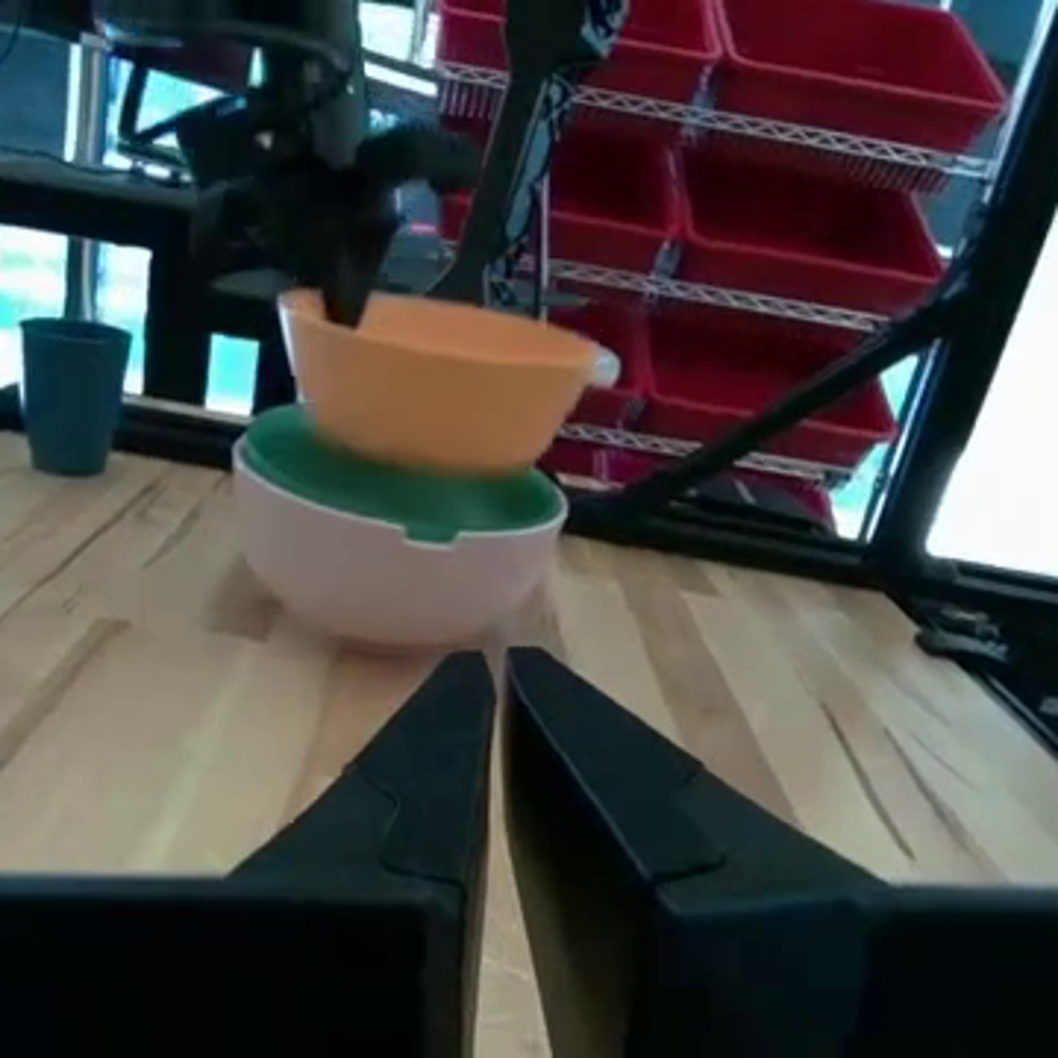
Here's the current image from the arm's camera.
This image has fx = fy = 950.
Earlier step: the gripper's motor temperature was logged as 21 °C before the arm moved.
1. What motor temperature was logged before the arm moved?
21 °C
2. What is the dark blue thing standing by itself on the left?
It is a cup.
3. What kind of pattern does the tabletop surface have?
It has strips of light and darker wood grain with some dark streaks.
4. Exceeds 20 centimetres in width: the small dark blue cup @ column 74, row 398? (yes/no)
no
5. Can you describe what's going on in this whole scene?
A black gripper points across a light wooden tabletop toward a pale bowl with a green interior or insert, and an orange bowl is right above it with another dark robot gripper at its rim. A dark blue cup stands off to the left. Behind the table are wire shelves filled with red bins.
